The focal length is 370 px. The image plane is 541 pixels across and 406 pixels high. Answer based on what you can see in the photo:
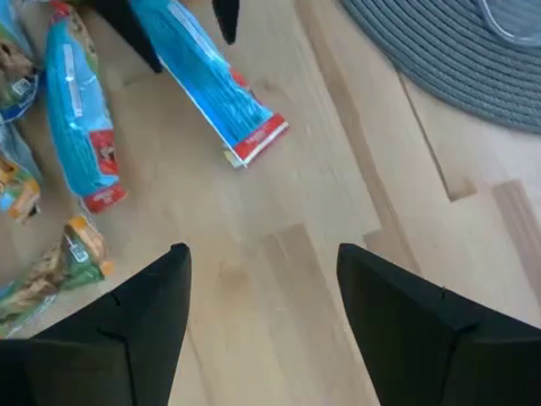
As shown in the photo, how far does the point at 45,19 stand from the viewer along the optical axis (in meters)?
0.231

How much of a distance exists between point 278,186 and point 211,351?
0.357 ft

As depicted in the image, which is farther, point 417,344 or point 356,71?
point 356,71

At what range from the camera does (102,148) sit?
0.209 metres

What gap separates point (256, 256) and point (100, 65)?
6.28 inches

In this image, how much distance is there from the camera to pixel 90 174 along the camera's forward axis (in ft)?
0.671

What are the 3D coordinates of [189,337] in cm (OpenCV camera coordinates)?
(-5.0, 8.3, 22.1)

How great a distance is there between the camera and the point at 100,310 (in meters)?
0.065

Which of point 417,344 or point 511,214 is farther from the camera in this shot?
point 511,214

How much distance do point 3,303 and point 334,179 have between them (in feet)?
0.683

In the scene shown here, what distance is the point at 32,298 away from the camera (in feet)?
0.649

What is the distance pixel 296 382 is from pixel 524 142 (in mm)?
200

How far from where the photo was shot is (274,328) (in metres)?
0.223

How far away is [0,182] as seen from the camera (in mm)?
198

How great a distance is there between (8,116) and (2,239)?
78mm

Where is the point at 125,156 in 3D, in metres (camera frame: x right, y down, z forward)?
(-0.093, -0.030, 0.227)

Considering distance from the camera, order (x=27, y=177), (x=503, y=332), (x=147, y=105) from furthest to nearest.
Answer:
1. (x=147, y=105)
2. (x=27, y=177)
3. (x=503, y=332)

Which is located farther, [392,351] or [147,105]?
[147,105]

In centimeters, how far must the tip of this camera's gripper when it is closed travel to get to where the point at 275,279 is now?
11.9

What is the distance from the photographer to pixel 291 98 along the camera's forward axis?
0.232 metres

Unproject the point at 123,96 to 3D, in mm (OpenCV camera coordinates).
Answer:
(-95, -69, 230)

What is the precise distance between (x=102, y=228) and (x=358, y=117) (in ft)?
0.576

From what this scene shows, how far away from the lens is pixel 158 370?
7.4 centimetres

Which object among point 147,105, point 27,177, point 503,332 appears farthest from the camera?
point 147,105

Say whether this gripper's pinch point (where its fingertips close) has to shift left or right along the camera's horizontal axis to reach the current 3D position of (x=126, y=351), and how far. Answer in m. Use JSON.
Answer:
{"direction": "left", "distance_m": 0.025}

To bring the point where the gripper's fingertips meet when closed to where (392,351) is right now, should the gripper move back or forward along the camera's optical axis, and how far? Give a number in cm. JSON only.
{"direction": "back", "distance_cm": 3.0}

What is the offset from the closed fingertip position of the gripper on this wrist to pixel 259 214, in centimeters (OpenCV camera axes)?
(-0.8, -1.1, 11.7)
